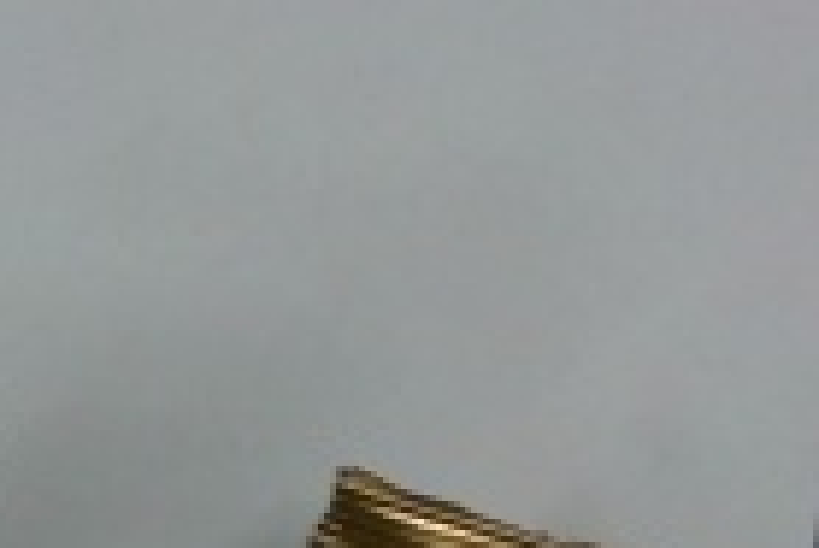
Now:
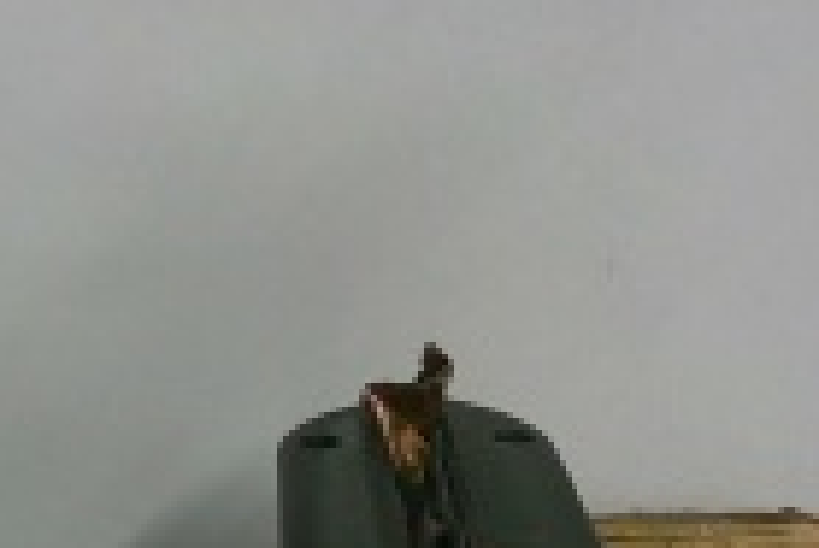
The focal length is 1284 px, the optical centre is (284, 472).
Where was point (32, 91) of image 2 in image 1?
[143, 276]
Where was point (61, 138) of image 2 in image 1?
[171, 320]
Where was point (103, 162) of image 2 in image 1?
[209, 342]
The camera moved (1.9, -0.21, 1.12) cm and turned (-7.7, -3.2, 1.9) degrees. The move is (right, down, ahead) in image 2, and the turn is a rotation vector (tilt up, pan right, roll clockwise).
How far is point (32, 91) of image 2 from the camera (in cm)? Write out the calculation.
Same point in image 1: (143, 276)
Lens distortion: small
With the camera's turn undone = (143, 276) rotated by (7.7, 3.2, -1.9) degrees = (203, 100)
Disparity in x = 203 − 32 = 171 px
Pixels from centre = 203 − 284 = -81 px
Depth = (focal length × move right − pixels from centre × move ahead) / disparity = (1284 × 1.9 − (-81) × 1.12) / 171 = (2439.6 − (-90.72)) / 171 = 2530.32 / 171 = 14.8 cm
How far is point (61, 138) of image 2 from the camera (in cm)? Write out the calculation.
Same point in image 1: (171, 320)
Lens distortion: small
With the camera's turn undone = (171, 320) rotated by (7.7, 3.2, -1.9) degrees = (233, 145)
Disparity in x = 233 − 61 = 172 px
Pixels from centre = 233 − 284 = -51 px
Depth = (focal length × move right − pixels from centre × move ahead) / disparity = (1284 × 1.9 − (-51) × 1.12) / 172 = (2439.6 − (-57.12)) / 172 = 2496.72 / 172 = 14.5 cm
